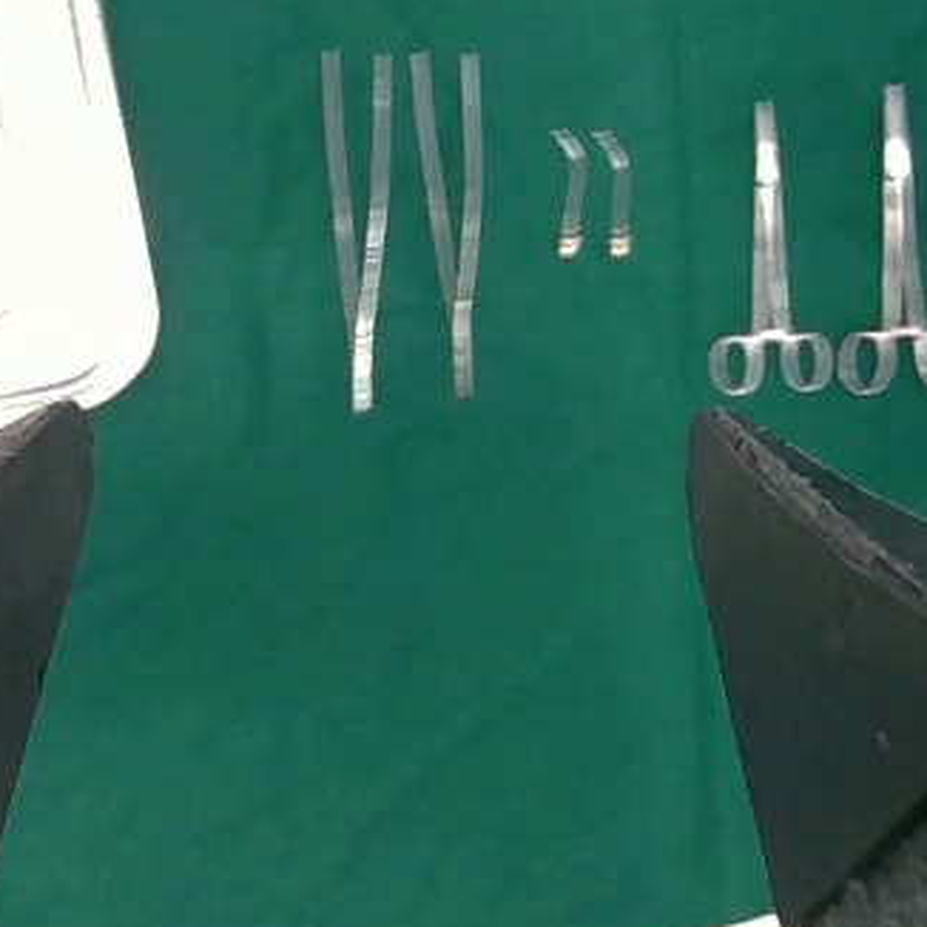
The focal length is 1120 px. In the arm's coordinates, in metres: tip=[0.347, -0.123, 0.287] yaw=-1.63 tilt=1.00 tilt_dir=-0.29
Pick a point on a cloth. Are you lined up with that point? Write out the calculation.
Cloth: at (382, 706)
Where the gripper would land if lowered vertically: (173, 398)
Offset right in the picture ≈ 0.081 m
Offset up in the picture ≈ -0.115 m
Picture right, in the arm's axes = (cos(yaw), sin(yaw)) = (cos(-1.63), sin(-1.63)) = (-0.059, -0.998)
Picture up, in the arm's axes = (-sin(yaw), cos(yaw)) = (0.998, -0.059)
Move = offset right * picture right + offset up * picture up = 0.081 * (-0.059, -0.998) + (-0.115) * (0.998, -0.059) = (-0.120, -0.074) m
New position = tip + move = (0.347, -0.123) + (-0.120, -0.074) = (0.227, -0.197) m
Distance to move = sqrt((-0.120)^2 + (-0.074)^2) = 0.141 m
Lined up (within 0.02 m)? 0.141 >= 0.02, so no
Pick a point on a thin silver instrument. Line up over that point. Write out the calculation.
Thin silver instrument: at (905, 302)
Where the gripper would land if lowered vertically: (173, 398)
Offset right in the picture ≈ 0.324 m
Offset up in the picture ≈ 0.046 m
Picture right, in the arm's axes = (cos(yaw), sin(yaw)) = (cos(-1.63), sin(-1.63)) = (-0.059, -0.998)
Picture up, in the arm's axes = (-sin(yaw), cos(yaw)) = (0.998, -0.059)
Move = offset right * picture right + offset up * picture up = 0.324 * (-0.059, -0.998) + 0.046 * (0.998, -0.059) = (0.027, -0.326) m
New position = tip + move = (0.347, -0.123) + (0.027, -0.326) = (0.374, -0.449) m
Distance to move = sqrt(0.027^2 + (-0.326)^2) = 0.327 m
Lined up to begin with (within 0.02 m)? 0.327 >= 0.02, so no
